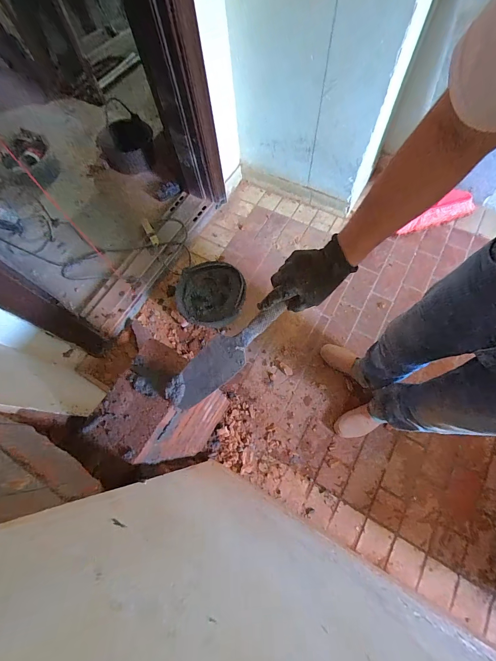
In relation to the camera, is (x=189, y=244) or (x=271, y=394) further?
(x=189, y=244)

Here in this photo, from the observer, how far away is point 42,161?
1.44 meters

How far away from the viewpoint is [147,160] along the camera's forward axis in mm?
1509

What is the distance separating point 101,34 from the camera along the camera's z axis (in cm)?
178.1

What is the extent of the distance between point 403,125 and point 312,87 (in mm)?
520

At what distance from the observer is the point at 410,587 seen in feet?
2.91

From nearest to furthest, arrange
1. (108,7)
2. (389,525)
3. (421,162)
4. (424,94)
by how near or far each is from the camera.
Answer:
(421,162) → (389,525) → (424,94) → (108,7)

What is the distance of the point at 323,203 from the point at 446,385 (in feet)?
3.58

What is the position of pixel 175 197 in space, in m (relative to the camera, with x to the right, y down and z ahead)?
(-0.369, -0.677, 1.472)

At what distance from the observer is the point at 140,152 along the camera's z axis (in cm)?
142.9

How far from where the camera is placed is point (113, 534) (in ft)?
1.00

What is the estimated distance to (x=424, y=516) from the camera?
3.171 feet

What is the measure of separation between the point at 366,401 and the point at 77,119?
226.6cm

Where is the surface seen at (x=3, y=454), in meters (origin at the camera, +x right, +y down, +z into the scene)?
(-0.295, 0.150, 0.349)

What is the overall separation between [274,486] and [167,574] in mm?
809

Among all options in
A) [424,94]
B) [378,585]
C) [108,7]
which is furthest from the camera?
[108,7]

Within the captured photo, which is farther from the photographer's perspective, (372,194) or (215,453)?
(215,453)

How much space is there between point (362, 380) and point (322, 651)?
86.4cm

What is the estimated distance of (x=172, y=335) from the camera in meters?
1.26

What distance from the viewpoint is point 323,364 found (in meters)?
1.16

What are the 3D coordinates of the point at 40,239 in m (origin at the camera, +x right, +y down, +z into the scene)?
(-1.016, -0.446, 1.414)

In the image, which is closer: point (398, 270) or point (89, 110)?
point (398, 270)

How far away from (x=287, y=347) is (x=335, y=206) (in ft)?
2.46
